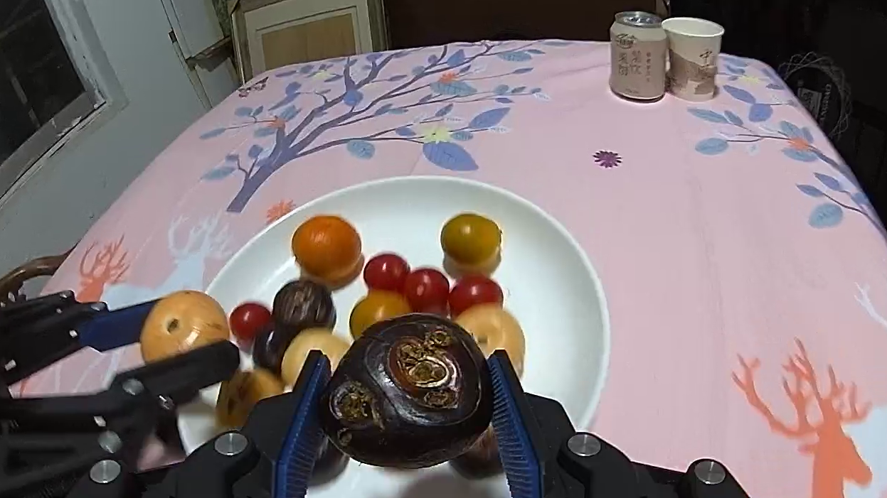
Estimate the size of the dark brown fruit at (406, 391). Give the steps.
Physical span ≈ 4.3 cm
Edges: (325, 391), (491, 391)
Span in the image = 491 - 325 = 166 px
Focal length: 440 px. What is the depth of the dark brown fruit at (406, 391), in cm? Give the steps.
Depth = focal length × physical span / span in the image = 440 × 4.3 / 166 = 11.4 cm
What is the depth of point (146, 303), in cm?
17.6
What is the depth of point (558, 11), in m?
1.105
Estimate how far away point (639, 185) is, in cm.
32.5
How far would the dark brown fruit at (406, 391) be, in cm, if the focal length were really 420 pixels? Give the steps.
Depth = focal length × physical span / span in the image = 420 × 4.3 / 166 = 10.9 cm
